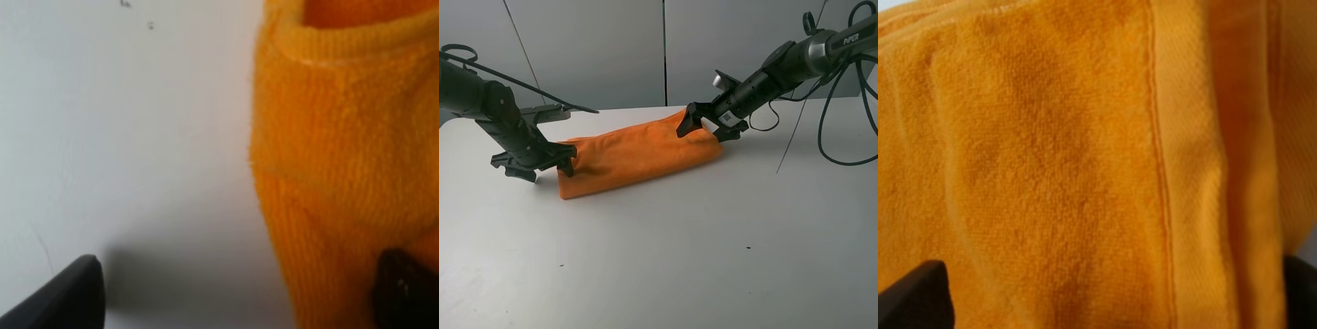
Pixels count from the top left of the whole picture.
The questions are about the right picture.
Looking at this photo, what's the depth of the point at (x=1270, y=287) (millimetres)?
Roughly 105 millimetres
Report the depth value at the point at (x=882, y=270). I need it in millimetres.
Roughly 198 millimetres
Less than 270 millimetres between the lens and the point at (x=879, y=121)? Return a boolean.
True
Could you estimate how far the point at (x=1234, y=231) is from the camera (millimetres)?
Roughly 109 millimetres
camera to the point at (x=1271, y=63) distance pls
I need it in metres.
Roughly 0.109 metres
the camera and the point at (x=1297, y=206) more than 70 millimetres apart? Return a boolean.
True
